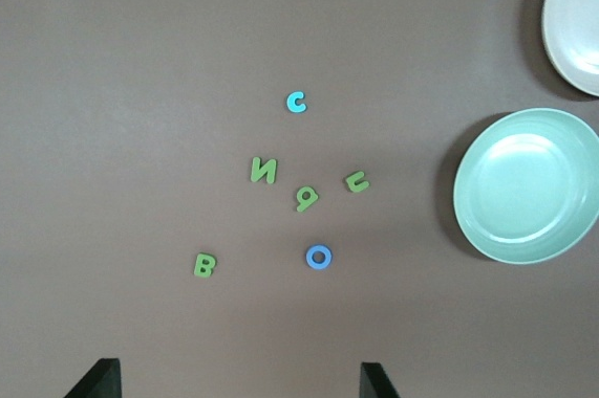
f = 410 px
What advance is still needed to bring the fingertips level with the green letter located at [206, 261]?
That'd be 38.3 cm.

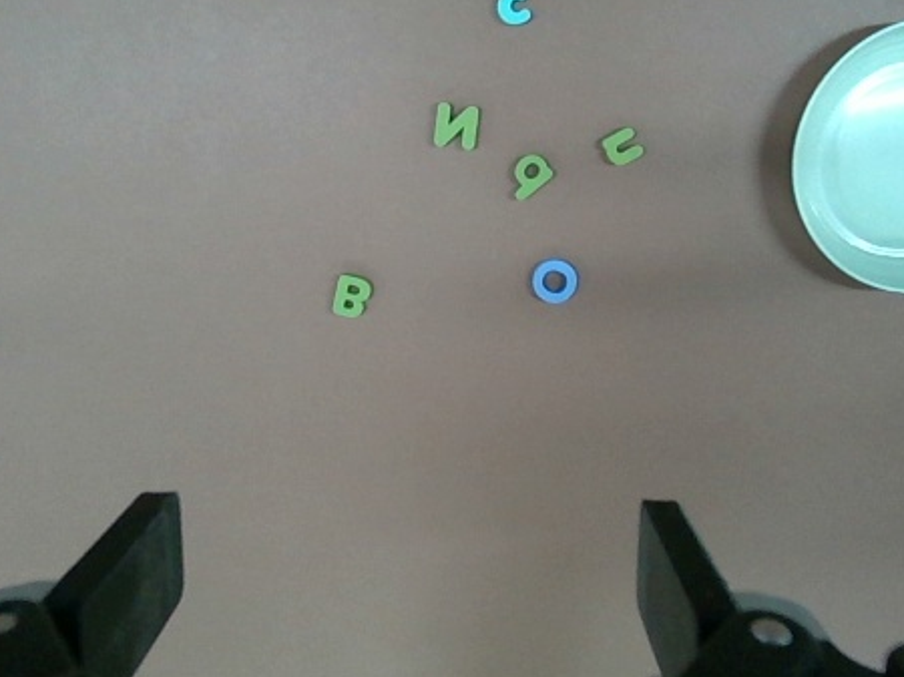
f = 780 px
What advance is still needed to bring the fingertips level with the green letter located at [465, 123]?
That'd be 41.3 cm.

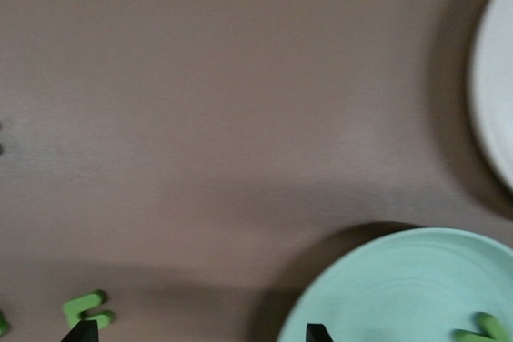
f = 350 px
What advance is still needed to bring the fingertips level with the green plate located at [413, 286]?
That'd be 7.2 cm.

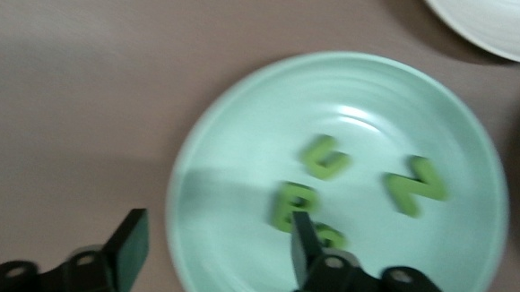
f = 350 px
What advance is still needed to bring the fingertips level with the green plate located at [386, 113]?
That'd be 5.6 cm.

